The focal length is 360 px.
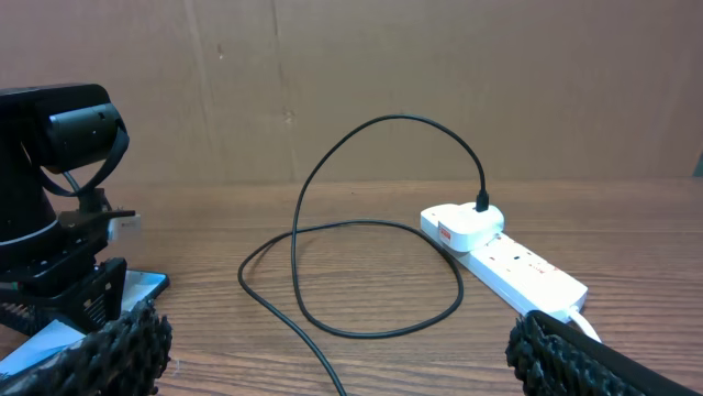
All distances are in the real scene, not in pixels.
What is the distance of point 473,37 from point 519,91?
0.356ft

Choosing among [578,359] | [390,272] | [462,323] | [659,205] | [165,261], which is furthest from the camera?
[659,205]

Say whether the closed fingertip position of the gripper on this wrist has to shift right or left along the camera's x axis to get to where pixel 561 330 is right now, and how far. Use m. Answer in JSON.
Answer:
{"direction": "right", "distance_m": 0.049}

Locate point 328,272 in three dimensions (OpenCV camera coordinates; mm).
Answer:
(-22, 86, 407)

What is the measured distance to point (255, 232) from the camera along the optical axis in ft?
1.633

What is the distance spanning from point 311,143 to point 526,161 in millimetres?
363

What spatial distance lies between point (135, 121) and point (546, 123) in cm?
70.1

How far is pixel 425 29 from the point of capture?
0.523 meters

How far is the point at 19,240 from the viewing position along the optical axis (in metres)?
0.255

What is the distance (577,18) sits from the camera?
493 mm

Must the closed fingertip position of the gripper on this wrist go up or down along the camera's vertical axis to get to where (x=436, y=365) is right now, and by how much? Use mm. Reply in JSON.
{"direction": "down", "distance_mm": 102}

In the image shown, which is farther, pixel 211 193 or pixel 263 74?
pixel 211 193

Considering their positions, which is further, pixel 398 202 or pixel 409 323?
pixel 398 202

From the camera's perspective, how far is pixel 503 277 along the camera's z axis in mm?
344

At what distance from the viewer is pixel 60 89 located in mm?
268

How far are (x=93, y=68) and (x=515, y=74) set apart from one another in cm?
69.2

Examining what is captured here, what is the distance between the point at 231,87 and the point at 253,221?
9.23 inches

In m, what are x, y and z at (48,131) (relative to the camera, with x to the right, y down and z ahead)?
(-0.216, -0.047, 0.254)

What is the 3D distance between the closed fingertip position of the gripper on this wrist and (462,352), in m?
0.244

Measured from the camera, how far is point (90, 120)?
27.8 cm

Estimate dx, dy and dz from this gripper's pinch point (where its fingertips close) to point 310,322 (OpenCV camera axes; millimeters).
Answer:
(-36, 86, 246)

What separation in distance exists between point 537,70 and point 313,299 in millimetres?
462

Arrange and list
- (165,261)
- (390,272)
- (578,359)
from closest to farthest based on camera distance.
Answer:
1. (578,359)
2. (390,272)
3. (165,261)

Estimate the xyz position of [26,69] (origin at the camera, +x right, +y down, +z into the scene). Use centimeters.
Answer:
(-56.2, -22.1, 61.7)

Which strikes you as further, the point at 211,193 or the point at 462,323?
the point at 211,193

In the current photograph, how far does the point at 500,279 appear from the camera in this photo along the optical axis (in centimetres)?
34.7

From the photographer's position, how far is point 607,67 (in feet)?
1.692
